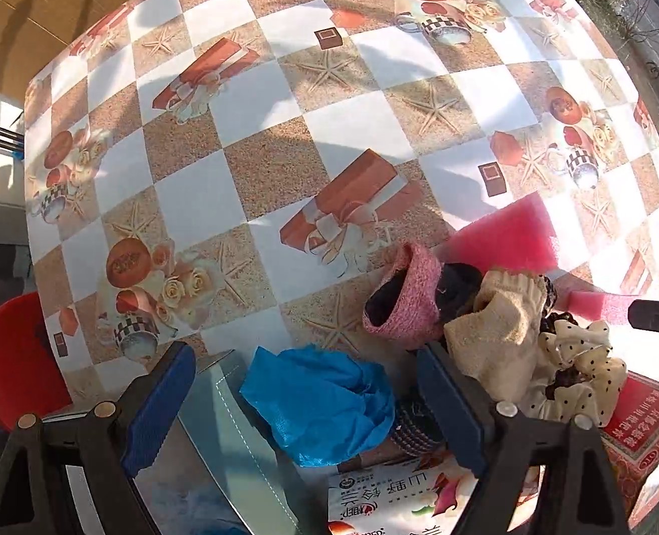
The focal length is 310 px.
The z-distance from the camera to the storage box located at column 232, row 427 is 6.2 inches.
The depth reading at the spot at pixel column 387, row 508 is 6.1 inches.
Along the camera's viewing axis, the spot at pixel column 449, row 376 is 3.5 inches out.
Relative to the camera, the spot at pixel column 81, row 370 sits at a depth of 8.7 inches.
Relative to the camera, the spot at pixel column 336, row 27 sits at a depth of 8.2 inches.
